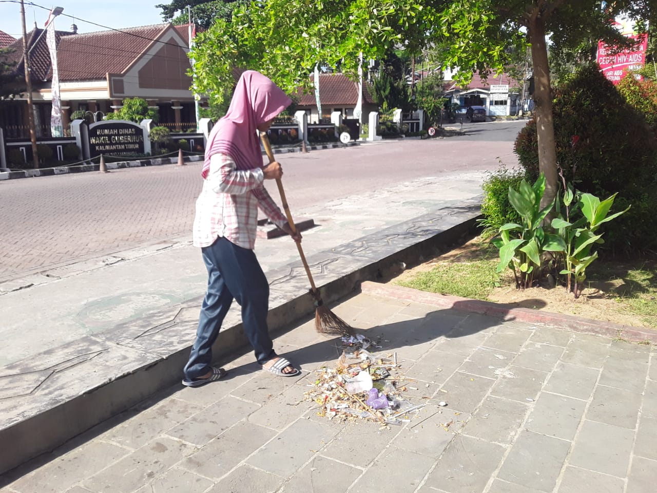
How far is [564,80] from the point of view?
713cm

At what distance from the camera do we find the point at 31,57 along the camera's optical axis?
3180 cm

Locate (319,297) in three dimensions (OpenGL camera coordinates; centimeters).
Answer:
(-7, -38, -440)

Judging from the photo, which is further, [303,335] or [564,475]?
[303,335]

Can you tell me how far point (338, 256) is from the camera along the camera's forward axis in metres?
6.23

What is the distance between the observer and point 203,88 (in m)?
6.45

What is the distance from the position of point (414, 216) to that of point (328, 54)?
4059 millimetres

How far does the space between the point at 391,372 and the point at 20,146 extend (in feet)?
61.2

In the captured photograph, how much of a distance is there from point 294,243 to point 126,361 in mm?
3965

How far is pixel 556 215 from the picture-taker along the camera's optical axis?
553 centimetres

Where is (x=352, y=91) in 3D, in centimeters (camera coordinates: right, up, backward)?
(187, 1186, -4575)

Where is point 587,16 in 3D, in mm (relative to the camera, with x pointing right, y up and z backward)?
(2778, 2465, -6391)

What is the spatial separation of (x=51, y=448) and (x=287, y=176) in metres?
13.9

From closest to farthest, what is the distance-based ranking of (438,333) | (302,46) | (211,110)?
(438,333)
(302,46)
(211,110)

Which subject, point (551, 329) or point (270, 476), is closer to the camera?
point (270, 476)

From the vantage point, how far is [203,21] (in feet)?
173

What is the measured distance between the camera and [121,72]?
31047mm

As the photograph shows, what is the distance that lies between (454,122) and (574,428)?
56.8 meters

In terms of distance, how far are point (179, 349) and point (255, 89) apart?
170 cm

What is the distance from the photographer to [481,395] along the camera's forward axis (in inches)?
140

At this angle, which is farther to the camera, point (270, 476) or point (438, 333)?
point (438, 333)

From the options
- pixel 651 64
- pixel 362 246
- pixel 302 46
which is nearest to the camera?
pixel 302 46

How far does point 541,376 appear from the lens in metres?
3.80
